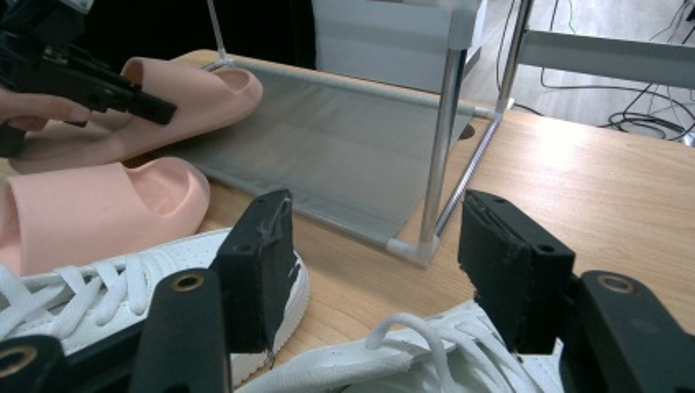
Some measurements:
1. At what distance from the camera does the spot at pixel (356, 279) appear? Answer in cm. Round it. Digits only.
27
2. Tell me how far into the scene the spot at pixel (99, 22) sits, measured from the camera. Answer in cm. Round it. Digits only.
110
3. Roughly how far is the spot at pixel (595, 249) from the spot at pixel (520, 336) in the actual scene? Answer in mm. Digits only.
268
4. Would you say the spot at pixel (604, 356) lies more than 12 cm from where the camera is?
No
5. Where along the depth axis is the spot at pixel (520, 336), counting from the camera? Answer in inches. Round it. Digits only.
3
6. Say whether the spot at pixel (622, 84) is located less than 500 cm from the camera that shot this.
Yes
